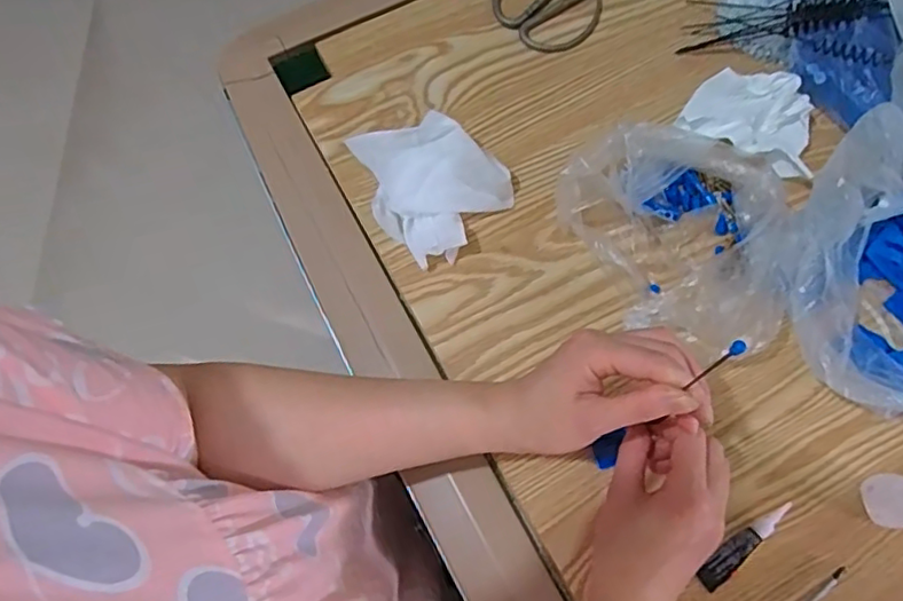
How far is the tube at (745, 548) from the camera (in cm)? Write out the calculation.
Opposite edges: (790, 502), (705, 590)
Real size ≈ 8.4 cm
Size in pixels = √((790 − 705)² + (590 − 502)²) = 122 px
Focal length ≈ 660 px
Depth = focal length × real size / size in pixels = 660 × 8.4 / 122 = 45.4 cm
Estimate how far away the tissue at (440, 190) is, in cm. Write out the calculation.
Opposite edges: (347, 139), (456, 257)
Real size ≈ 12.8 cm
Size in pixels = √((456 − 347)² + (257 − 139)²) = 161 px
Depth = focal length × real size / size in pixels = 660 × 12.8 / 161 = 52.5 cm
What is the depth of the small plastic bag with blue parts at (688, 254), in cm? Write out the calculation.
Opposite edges: (701, 135), (702, 356)
Real size ≈ 16.6 cm
Size in pixels = √((702 − 701)² + (356 − 135)²) = 221 px
Depth = focal length × real size / size in pixels = 660 × 16.6 / 221 = 49.6 cm
